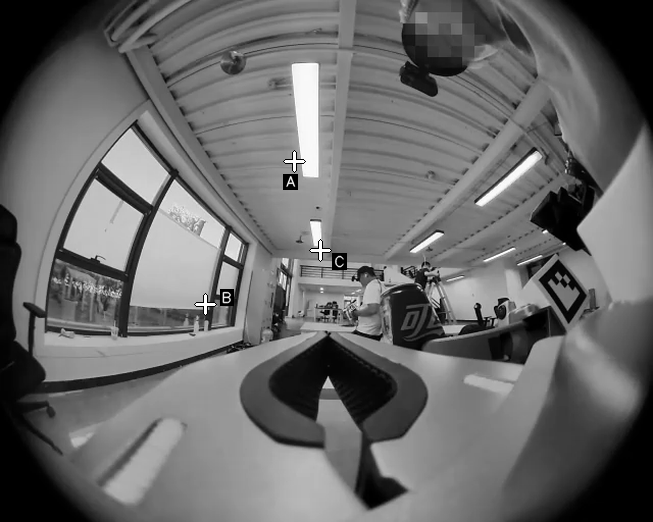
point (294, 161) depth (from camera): 1.87m.
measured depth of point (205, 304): 2.43m.
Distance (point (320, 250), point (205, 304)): 3.55m.
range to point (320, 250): 5.03m.
